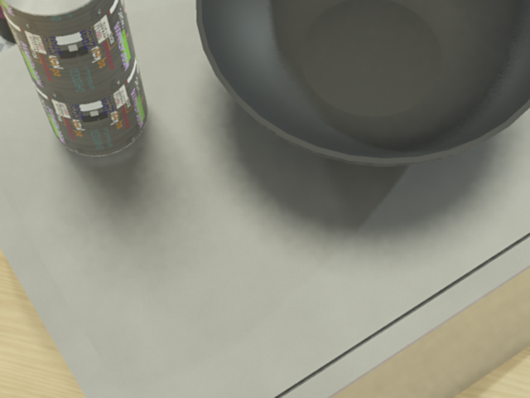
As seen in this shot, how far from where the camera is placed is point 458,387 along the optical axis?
734 millimetres

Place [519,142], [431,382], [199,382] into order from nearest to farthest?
[199,382], [519,142], [431,382]

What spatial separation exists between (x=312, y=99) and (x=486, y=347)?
0.222m

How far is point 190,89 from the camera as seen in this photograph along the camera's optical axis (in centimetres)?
54.3

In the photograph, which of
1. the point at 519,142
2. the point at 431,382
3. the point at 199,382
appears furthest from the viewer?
the point at 431,382

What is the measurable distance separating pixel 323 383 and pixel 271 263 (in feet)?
0.220

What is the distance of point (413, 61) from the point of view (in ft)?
1.787

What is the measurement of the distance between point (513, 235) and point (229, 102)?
168mm

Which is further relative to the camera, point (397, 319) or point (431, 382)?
point (431, 382)

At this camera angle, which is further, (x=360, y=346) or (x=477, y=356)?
(x=477, y=356)

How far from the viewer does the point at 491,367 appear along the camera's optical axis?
75.4 centimetres

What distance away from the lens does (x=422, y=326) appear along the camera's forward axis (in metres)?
0.483

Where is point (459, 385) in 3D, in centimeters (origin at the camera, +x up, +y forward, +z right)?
(-13.8, 72.4, 14.4)

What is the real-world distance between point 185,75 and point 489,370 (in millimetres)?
368

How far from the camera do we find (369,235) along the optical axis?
0.504 metres

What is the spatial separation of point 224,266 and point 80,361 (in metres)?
0.085

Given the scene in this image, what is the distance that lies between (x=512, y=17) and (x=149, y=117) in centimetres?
20.5

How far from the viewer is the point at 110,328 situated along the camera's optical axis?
48.4cm

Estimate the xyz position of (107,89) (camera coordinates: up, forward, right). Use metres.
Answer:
(0.053, 0.469, -0.076)

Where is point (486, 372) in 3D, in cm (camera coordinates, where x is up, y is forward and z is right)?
(-13.6, 76.2, 17.3)

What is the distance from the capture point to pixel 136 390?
18.51 inches

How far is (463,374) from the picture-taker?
687 millimetres
